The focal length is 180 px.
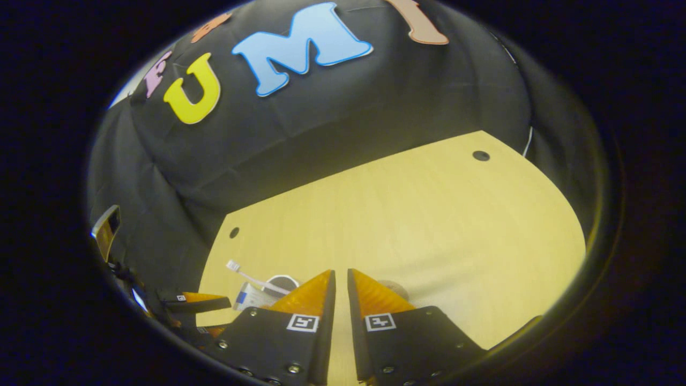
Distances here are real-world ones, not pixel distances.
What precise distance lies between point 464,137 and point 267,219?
0.825 m

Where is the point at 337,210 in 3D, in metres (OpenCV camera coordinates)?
(0.002, 0.003, 0.500)

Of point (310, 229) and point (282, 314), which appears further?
point (310, 229)

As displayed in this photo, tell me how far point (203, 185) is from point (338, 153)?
649mm

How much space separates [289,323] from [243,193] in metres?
0.801

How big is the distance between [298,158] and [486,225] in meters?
0.604

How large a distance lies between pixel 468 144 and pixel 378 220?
444mm

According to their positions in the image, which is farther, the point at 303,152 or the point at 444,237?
the point at 303,152

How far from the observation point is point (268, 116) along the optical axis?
1.524 feet

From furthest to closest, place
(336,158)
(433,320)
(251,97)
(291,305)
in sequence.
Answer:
(336,158) → (251,97) → (291,305) → (433,320)

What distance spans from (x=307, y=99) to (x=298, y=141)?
0.165 meters

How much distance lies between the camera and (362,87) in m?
0.386

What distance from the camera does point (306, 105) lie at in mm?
439

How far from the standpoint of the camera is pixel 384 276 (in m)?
0.302

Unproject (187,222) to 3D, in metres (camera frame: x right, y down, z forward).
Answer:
(-0.808, 0.076, 0.691)

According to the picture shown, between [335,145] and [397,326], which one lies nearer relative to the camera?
[397,326]

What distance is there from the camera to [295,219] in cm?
56.2

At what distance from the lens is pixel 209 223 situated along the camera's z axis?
782 mm

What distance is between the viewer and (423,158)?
19.44 inches

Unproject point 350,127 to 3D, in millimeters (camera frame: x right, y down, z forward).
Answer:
(42, -292, 501)

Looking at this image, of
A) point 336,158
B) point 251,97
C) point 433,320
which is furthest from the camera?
point 336,158

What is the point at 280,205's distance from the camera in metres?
0.682

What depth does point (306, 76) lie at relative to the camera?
0.360 metres
